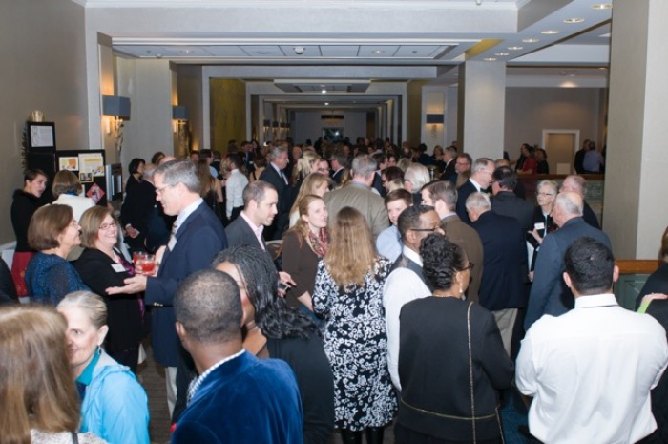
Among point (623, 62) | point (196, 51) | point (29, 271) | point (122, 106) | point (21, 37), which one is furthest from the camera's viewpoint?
point (196, 51)

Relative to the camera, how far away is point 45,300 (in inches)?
131

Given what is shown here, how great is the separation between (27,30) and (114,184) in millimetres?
2362

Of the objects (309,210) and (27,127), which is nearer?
(309,210)

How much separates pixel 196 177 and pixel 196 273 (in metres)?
1.94

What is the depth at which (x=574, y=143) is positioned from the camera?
21.4 meters

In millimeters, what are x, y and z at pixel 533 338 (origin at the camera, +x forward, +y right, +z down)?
(2539, 750, 437)

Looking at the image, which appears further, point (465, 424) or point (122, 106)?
point (122, 106)

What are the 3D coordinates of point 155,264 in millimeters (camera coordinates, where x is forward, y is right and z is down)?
(3627, -958, 230)

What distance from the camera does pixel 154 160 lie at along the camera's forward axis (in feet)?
29.4

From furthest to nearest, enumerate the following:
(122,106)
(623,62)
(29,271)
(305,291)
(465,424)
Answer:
(122,106) > (623,62) > (305,291) > (29,271) > (465,424)

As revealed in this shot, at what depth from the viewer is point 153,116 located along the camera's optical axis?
43.3 ft

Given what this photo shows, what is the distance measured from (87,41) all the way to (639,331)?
8.40 metres

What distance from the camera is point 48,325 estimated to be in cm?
162

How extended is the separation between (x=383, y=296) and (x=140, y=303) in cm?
155

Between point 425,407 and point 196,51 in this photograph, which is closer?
point 425,407

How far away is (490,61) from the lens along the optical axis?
12.1m

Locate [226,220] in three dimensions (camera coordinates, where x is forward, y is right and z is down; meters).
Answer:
(8.84, -1.40, -0.02)

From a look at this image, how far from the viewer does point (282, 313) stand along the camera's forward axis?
2158 mm

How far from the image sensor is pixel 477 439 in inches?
106

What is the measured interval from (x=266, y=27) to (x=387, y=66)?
24.3 ft

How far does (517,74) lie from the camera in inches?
744

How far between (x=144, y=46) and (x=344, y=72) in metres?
7.02
